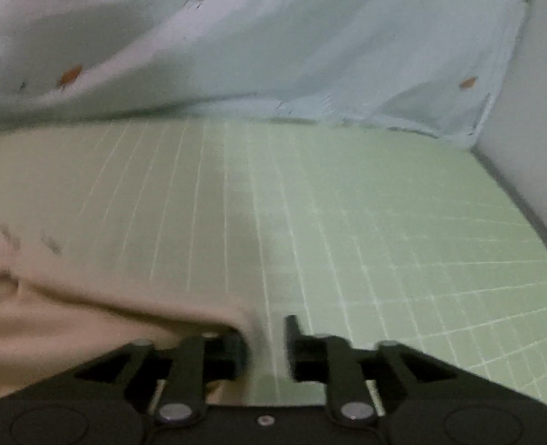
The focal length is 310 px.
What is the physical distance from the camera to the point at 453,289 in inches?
13.54

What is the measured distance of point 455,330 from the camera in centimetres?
29.9

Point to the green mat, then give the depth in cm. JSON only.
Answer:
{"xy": [367, 215], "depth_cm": 42.4}

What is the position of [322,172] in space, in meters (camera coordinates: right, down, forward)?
(0.079, -0.080, 0.485)

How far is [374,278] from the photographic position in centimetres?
34.3

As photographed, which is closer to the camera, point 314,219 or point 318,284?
point 318,284

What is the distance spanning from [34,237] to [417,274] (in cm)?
49.9

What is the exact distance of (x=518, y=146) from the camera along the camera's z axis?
0.55m

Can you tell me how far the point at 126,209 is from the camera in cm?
37.0

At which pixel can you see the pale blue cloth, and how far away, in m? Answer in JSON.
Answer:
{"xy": [304, 39], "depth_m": 0.464}

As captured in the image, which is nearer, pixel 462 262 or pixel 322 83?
pixel 462 262

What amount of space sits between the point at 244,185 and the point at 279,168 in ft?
0.24

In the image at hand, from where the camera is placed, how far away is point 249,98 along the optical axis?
21.51 inches

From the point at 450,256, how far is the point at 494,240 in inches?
5.46

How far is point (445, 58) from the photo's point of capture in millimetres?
493

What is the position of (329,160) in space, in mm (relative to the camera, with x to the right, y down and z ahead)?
(95, -106, 515)

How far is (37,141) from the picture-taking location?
478mm

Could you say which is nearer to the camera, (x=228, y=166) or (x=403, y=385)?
(x=403, y=385)

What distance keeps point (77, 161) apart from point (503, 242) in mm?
748
